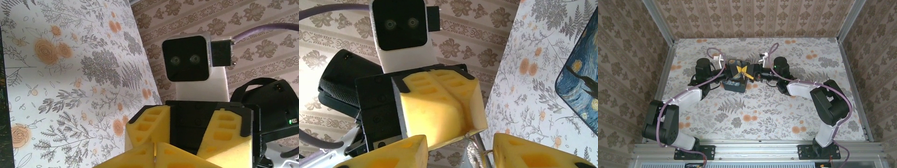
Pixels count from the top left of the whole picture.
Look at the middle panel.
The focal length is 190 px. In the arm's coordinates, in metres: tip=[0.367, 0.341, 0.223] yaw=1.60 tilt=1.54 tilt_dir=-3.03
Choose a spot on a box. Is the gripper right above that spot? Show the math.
Box: pixel (594, 94)
Spot straight below the gripper: (460, 142)
Error right in the picture ≈ 0.009 m
Error up in the picture ≈ 0.075 m
Picture right, in the arm's axes = (cos(yaw), sin(yaw)) = (cos(1.60), sin(1.60)) = (-0.029, 1.000)
Picture up, in the arm's axes = (-sin(yaw), cos(yaw)) = (-1.000, -0.029)
Move = error right × picture right + error up × picture up = 0.009 × (-0.029, 1.000) + 0.075 × (-1.000, -0.029) = (-0.075, 0.007) m
New position = tip + move = (0.367, 0.341) + (-0.075, 0.007) = (0.292, 0.348) m
Length of the move = √((-0.075)² + 0.007²) = 0.075 m
Lined up (within 0.02 m)? 0.075 ≥ 0.02, so no
